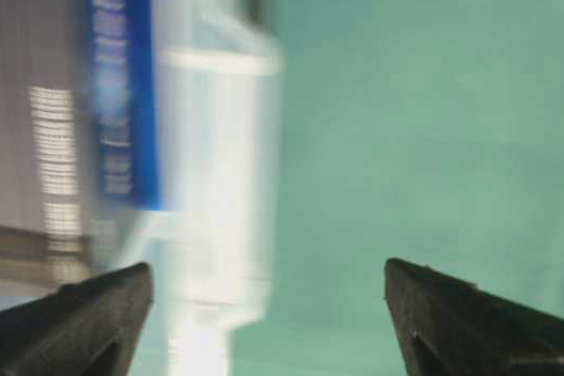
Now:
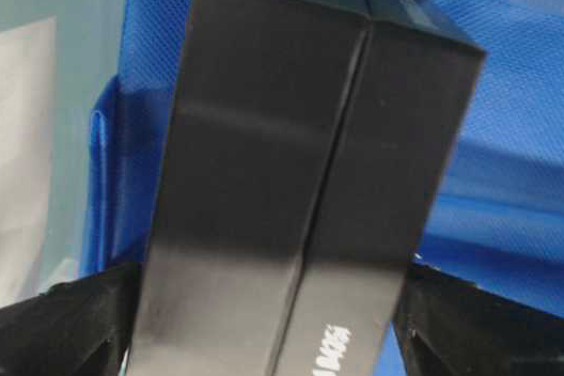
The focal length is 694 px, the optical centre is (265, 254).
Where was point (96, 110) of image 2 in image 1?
out of view
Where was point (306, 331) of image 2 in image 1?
out of view
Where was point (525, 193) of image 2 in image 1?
out of view
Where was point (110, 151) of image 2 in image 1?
out of view
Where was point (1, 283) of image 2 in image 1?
out of view
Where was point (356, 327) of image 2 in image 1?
out of view
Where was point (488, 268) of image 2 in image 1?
out of view
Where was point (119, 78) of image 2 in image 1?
out of view
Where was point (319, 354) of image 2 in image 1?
out of view
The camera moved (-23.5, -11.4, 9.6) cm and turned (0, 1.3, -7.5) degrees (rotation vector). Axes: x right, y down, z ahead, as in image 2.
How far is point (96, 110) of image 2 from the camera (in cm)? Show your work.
Match in image 1: out of view, so can't triangulate
Estimated depth ≈ 19.3 cm
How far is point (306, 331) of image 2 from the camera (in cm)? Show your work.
Match in image 1: out of view, so can't triangulate
Estimated depth ≈ 14.2 cm
